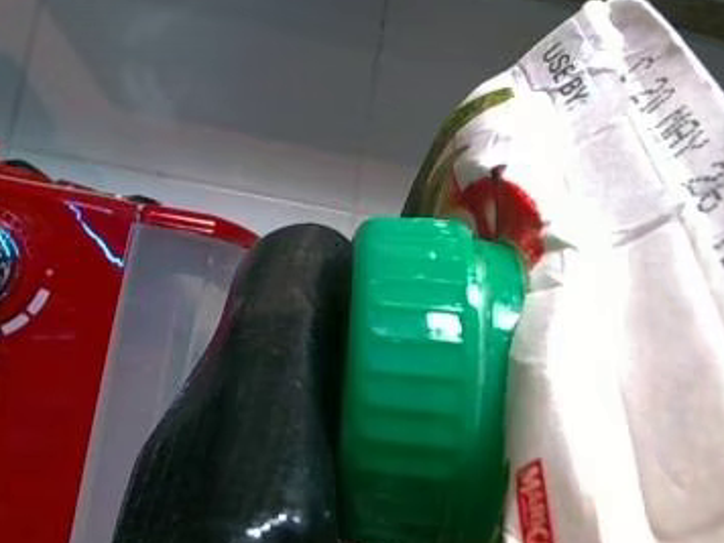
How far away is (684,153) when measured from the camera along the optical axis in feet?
0.228

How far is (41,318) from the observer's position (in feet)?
1.303

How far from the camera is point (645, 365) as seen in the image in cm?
6.5

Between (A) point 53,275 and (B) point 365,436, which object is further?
(A) point 53,275

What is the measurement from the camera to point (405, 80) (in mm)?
690

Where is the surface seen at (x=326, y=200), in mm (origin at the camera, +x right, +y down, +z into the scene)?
(-29, -59, 671)

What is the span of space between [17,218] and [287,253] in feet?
1.184

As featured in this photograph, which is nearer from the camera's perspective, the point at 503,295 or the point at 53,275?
the point at 503,295

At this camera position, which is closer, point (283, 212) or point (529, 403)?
point (529, 403)

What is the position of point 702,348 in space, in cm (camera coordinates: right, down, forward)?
(2.7, 0.6, 6.6)

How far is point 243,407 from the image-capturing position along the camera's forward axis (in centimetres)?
6.0

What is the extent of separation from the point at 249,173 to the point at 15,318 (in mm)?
294

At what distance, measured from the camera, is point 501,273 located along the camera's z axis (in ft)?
0.228

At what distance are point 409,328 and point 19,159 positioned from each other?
0.617m

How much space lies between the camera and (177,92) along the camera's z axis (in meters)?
0.651

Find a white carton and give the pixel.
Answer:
[659,379]

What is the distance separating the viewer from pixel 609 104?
7.6cm

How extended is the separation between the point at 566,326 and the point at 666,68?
0.029 metres
